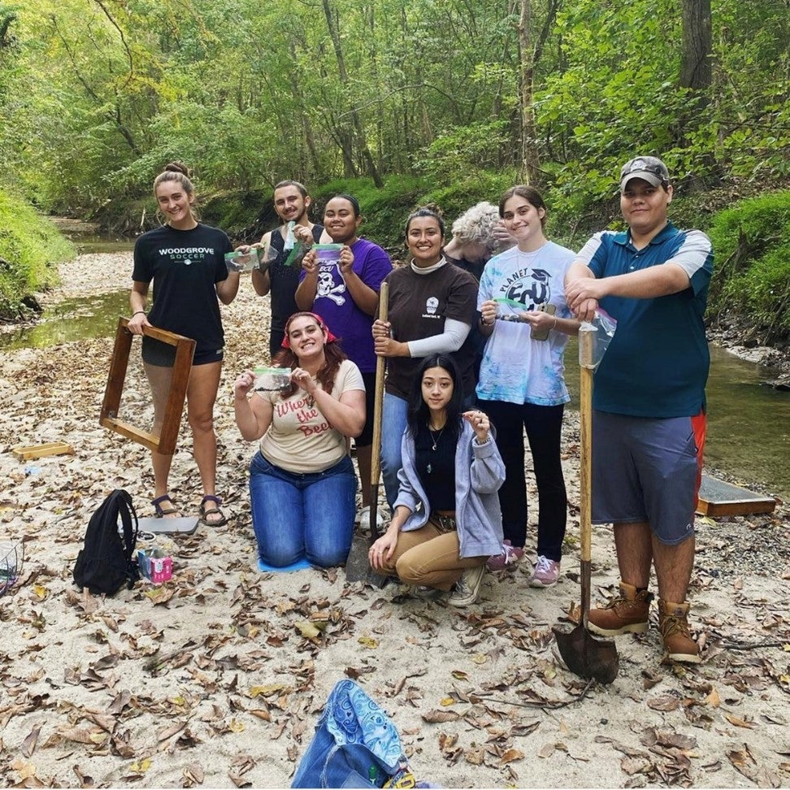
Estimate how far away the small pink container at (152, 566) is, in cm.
409.0
